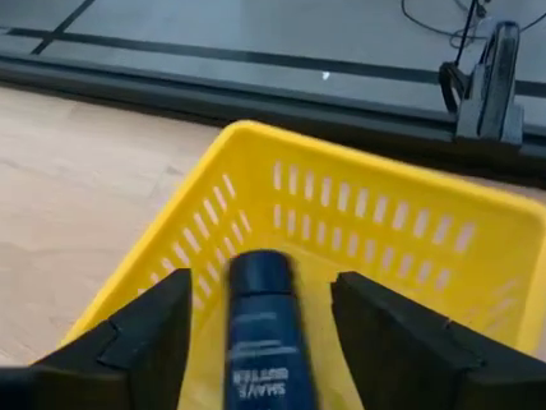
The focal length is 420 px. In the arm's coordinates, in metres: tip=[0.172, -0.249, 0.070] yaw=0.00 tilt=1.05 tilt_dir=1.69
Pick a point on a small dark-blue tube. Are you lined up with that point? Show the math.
Small dark-blue tube: pixel (260, 321)
Going straight down, the gripper lands at: (276, 340)
Gap right in the image ≈ -0.004 m
Gap up in the image ≈ 0.007 m
Image right, in the arm's axes = (cos(yaw), sin(yaw)) = (cos(0.00), sin(0.00)) = (1.000, 0.000)
Image up, in the arm's axes = (-sin(yaw), cos(yaw)) = (0.000, 1.000)
Move = gap right × image right + gap up × image up = -0.004 × (1.000, 0.000) + 0.007 × (0.000, 1.000) = (-0.004, 0.007) m
New position = tip + move = (0.172, -0.249) + (-0.004, 0.007) = (0.168, -0.242) m
Distance to move = √((-0.004)² + 0.007²) = 0.008 m
Lined up (within 0.02 m)? 0.008 < 0.02, so yes
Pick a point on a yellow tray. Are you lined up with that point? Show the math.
Yellow tray: pixel (411, 225)
Going straight down, the gripper lands at: (276, 340)
Gap right in the image ≈ 0.052 m
Gap up in the image ≈ 0.036 m
Image right, in the arm's axes = (cos(yaw), sin(yaw)) = (cos(0.00), sin(0.00)) = (1.000, 0.000)
Image up, in the arm's axes = (-sin(yaw), cos(yaw)) = (0.000, 1.000)
Move = gap right × image right + gap up × image up = 0.052 × (1.000, 0.000) + 0.036 × (0.000, 1.000) = (0.052, 0.036) m
New position = tip + move = (0.172, -0.249) + (0.052, 0.036) = (0.224, -0.213) m
Distance to move = √(0.052² + 0.036²) = 0.063 m
Lined up (within 0.02 m)? 0.063 ≥ 0.02, so no
